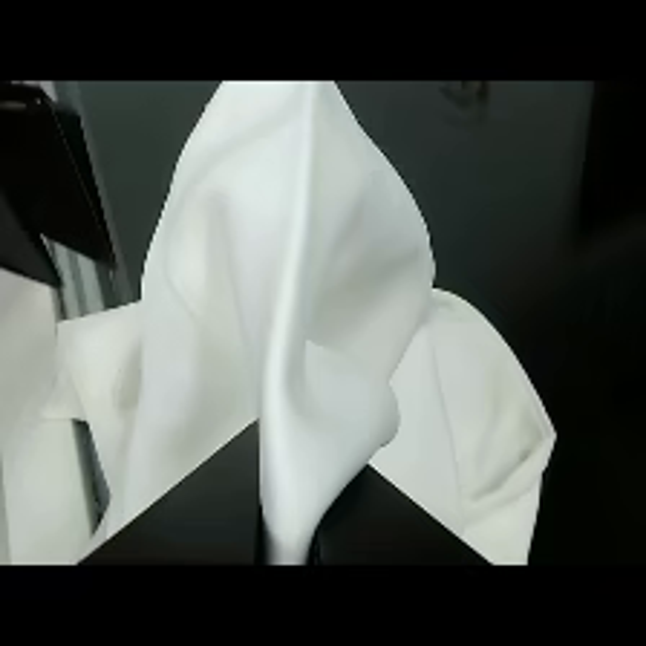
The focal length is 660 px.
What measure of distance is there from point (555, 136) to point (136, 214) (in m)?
0.385

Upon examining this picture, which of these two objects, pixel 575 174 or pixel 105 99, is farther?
pixel 105 99

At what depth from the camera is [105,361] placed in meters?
0.557

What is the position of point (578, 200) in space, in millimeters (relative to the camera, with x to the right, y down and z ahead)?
(232, -122, 515)

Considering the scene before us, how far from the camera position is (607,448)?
0.411 meters

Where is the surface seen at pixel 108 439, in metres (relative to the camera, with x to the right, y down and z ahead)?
(-0.134, 0.065, 0.514)

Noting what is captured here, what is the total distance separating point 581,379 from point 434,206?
0.193m

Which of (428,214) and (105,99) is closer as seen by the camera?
(428,214)

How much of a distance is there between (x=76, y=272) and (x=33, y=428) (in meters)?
0.165

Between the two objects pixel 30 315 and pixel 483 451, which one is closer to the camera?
pixel 483 451

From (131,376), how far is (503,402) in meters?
0.290

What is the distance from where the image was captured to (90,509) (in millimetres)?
486

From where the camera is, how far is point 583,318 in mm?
461

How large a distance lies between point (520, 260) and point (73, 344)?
0.374m

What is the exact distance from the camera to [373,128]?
2.033 ft

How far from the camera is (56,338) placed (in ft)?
1.921

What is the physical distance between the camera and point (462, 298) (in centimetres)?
49.6

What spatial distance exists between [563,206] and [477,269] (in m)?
0.087

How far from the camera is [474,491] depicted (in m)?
0.423

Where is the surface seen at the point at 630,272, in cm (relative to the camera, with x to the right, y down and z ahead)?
(24.8, -6.0, 47.0)

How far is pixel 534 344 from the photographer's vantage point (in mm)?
460
